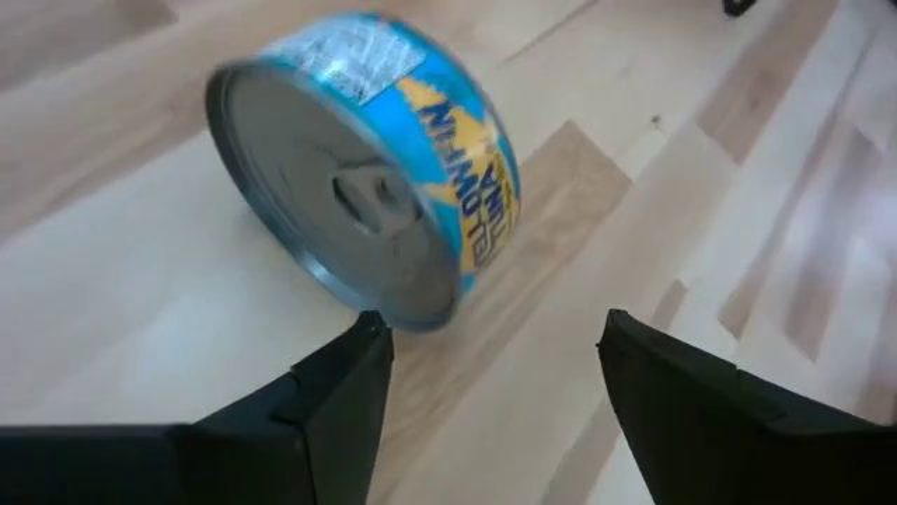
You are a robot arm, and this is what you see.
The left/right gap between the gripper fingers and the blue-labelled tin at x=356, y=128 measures 3 centimetres left.
